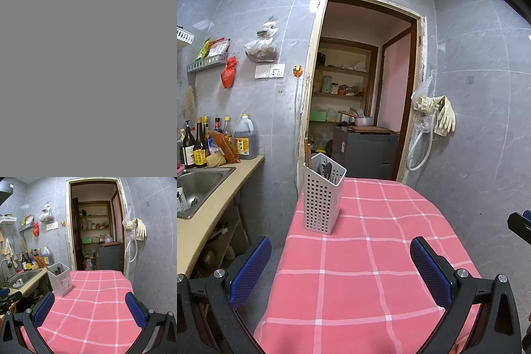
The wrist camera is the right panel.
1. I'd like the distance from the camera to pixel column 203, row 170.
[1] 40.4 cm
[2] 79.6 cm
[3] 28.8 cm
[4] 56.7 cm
[4]
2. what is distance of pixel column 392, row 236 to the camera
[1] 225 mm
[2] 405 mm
[2]
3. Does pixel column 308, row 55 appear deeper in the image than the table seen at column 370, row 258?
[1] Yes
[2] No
[1]
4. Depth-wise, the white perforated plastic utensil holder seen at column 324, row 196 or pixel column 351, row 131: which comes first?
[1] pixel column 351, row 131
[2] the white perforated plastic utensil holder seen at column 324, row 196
[2]
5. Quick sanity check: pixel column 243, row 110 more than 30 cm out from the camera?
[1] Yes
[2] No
[1]
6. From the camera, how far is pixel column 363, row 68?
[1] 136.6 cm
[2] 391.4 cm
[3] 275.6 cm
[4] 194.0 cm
[4]
